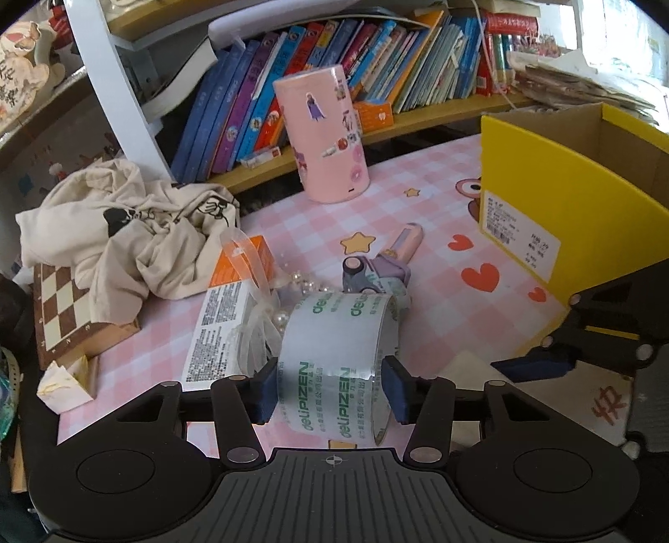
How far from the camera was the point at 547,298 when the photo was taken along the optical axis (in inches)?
8.48

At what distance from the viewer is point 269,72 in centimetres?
37.8

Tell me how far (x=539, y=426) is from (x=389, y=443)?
0.415 feet

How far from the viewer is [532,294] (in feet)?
0.729

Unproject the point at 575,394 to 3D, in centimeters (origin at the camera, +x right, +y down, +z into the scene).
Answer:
(16.1, 7.1, 15.7)

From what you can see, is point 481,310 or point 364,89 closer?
point 481,310

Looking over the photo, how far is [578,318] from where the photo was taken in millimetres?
123

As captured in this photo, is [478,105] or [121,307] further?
[478,105]

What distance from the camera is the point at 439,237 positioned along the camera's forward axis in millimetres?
296

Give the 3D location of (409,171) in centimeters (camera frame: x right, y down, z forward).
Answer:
(10.1, -16.3, 40.4)

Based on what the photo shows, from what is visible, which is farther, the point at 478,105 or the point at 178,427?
the point at 478,105

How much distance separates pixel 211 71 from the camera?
348 millimetres

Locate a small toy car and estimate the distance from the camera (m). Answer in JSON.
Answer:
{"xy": [362, 278], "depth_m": 0.215}

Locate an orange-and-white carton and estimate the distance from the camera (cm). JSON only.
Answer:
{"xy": [228, 318], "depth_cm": 20.2}

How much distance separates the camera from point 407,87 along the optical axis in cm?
46.7

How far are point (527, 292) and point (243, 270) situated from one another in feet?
0.758

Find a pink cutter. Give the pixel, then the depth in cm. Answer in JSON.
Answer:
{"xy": [408, 236], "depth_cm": 28.2}

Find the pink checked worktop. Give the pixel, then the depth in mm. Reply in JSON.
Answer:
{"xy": [418, 217], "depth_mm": 324}

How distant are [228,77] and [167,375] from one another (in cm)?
40.7

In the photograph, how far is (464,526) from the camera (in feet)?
0.126

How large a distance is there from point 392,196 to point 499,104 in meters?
0.383
